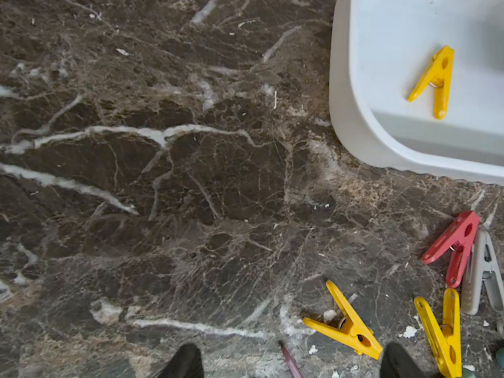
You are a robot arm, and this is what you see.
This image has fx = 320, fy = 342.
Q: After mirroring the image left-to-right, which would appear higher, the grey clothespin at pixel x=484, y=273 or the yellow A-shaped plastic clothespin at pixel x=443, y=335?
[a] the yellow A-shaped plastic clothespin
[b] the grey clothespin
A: [b] the grey clothespin
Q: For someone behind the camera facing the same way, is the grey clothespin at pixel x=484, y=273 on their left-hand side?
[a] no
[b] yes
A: [a] no
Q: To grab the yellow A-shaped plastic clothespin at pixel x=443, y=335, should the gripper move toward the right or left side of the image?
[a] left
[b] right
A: [b] right
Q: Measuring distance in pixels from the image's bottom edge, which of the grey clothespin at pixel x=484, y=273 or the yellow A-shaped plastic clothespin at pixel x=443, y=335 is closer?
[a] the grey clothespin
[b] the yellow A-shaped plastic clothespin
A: [b] the yellow A-shaped plastic clothespin
